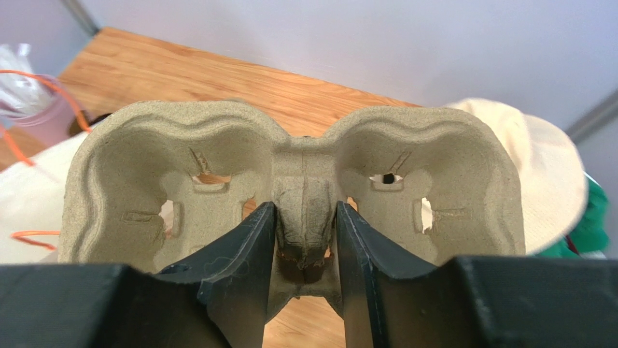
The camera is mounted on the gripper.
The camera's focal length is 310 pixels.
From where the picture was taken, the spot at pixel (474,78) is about 582 millimeters away.
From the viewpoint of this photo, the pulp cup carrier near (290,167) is 139 millimeters away.
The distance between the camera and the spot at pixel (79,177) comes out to 136 millimeters.
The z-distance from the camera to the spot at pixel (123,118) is 141 millimeters.
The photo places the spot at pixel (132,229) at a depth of 152 millimeters.
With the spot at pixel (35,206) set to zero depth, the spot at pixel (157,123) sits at -227 millimeters.
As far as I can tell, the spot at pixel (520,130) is 368 millimeters from the camera.
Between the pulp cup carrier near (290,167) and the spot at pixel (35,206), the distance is 395 millimeters.
